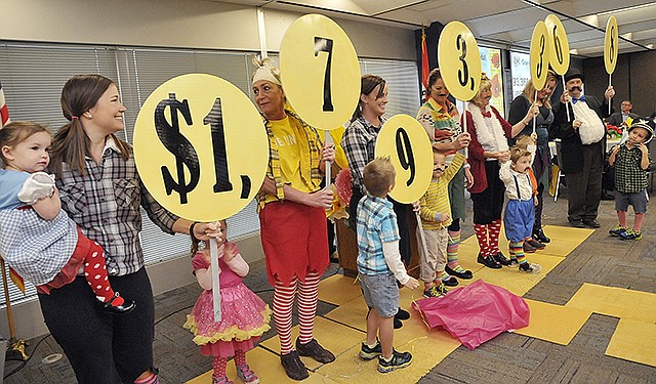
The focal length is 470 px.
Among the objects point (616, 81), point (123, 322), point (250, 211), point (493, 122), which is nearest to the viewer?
point (123, 322)

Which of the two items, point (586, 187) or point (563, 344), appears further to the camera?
point (586, 187)

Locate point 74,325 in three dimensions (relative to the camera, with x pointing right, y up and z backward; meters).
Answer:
(-0.74, -0.39, -1.37)

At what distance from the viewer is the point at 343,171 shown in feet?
9.47

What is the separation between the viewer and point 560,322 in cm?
264

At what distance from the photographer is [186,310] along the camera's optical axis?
3.30 meters

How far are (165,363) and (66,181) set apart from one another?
4.85 feet

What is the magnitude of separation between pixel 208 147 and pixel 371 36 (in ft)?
14.0

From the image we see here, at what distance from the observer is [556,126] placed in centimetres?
445

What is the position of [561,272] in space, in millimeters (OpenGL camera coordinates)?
(1705, -592, -3443)

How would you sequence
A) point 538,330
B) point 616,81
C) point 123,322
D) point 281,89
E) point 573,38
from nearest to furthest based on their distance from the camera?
point 123,322 → point 281,89 → point 538,330 → point 573,38 → point 616,81

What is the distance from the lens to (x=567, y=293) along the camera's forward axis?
3049mm

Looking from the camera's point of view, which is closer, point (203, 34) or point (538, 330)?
point (538, 330)

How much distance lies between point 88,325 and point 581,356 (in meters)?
2.14

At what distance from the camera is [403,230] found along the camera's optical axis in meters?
2.66

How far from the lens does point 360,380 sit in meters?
2.18

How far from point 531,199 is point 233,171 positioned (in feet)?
8.42

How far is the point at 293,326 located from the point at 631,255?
2.74m

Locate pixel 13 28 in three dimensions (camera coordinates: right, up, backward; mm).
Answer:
(-1947, 1016, -2918)

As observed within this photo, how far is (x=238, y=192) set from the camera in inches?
66.9

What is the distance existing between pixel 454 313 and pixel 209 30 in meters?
2.92

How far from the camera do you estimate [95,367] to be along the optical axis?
4.62 ft
